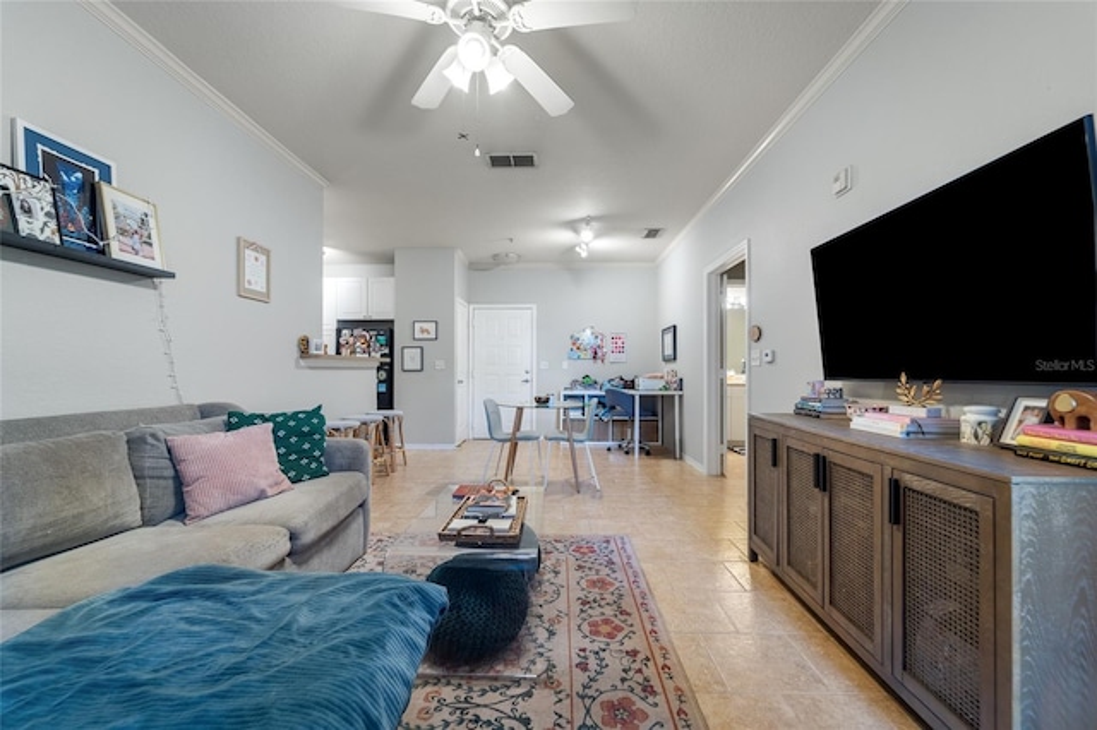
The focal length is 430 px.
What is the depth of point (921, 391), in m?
1.717
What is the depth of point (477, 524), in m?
1.805
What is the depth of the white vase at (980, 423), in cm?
136.3
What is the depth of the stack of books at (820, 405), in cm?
212.5
